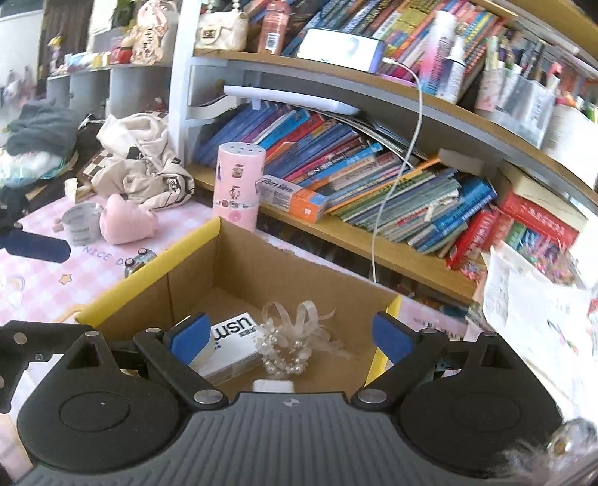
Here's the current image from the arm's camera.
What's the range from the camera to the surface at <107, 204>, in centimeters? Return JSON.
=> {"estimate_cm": 39.5}
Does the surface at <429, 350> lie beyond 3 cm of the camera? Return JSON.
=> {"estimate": true}
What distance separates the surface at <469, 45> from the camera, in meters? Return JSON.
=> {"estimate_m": 0.278}
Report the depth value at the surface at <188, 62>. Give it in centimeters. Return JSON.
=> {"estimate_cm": 45.7}
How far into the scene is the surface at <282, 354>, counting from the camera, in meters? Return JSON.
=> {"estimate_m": 0.296}
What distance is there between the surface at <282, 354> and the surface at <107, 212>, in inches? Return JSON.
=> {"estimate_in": 14.0}
